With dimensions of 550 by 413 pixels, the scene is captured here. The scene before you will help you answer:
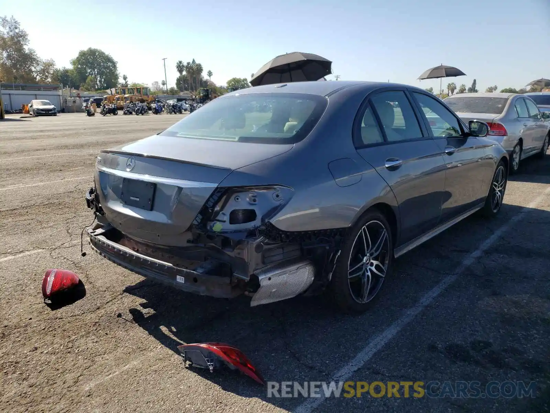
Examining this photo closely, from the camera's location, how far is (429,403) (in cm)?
249

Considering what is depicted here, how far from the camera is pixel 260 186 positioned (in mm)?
2686

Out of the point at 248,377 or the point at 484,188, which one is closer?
the point at 248,377

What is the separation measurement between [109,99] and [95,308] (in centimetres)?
6309

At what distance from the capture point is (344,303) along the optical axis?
328 centimetres

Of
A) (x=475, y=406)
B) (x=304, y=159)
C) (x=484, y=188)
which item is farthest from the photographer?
(x=484, y=188)

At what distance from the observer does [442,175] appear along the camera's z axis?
14.3 feet

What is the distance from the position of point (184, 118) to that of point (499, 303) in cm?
330

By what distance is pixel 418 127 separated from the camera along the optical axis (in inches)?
168

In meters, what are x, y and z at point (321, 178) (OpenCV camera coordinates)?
(0.32, -0.19, 2.97)

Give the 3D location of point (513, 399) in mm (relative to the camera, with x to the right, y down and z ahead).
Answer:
(1358, 1096, 2520)

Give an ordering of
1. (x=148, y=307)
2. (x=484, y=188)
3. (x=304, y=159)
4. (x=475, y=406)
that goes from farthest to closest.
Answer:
1. (x=484, y=188)
2. (x=148, y=307)
3. (x=304, y=159)
4. (x=475, y=406)

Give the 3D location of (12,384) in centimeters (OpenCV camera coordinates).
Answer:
(-155, 105, 262)

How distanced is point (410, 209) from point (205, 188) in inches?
79.4

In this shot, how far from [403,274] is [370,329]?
121 cm

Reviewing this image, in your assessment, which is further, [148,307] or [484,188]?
[484,188]

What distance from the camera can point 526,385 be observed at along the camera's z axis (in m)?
2.64

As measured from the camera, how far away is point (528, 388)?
2611mm

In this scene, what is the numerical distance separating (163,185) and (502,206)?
579cm

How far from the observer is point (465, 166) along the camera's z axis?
486 cm

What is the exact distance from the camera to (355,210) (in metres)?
3.15

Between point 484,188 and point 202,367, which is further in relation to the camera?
point 484,188

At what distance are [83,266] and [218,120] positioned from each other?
1964 millimetres
